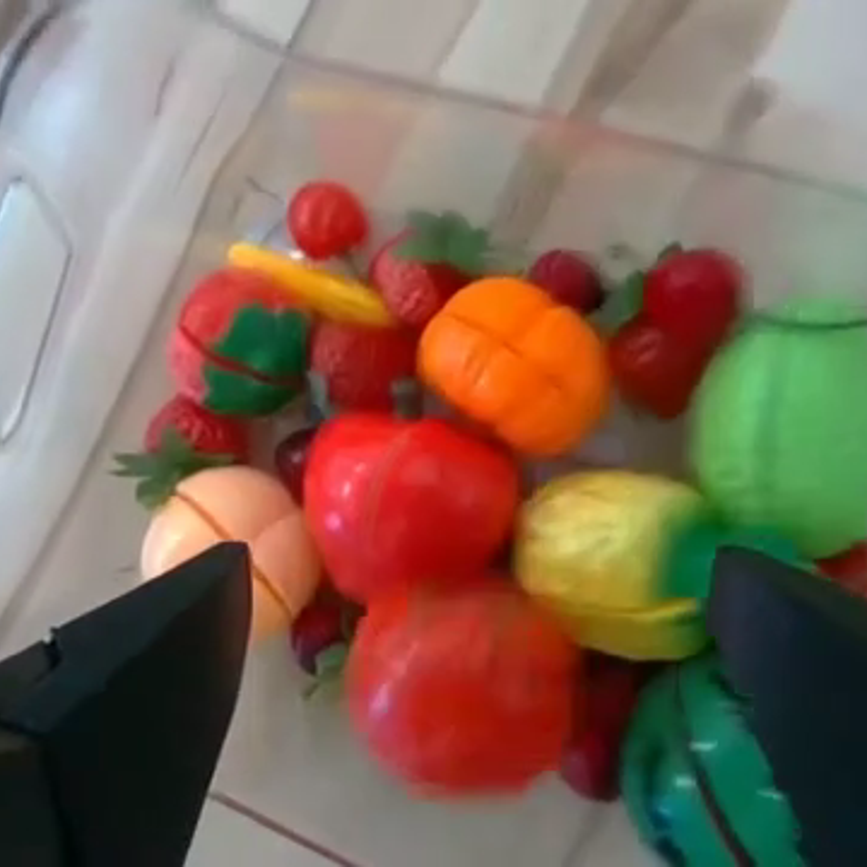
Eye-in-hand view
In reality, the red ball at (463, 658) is 5.6 cm wide.
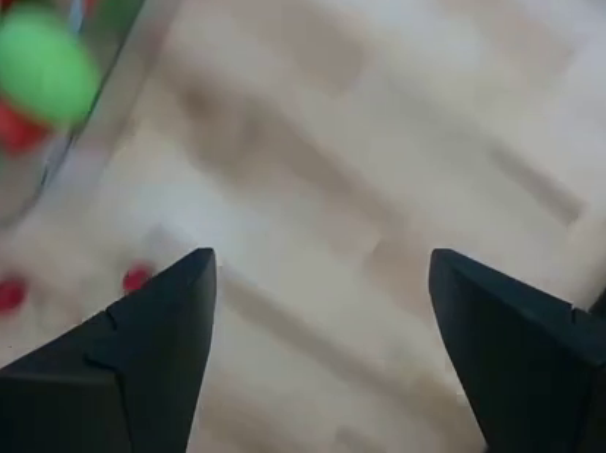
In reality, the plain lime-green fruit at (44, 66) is 6.7 cm wide.
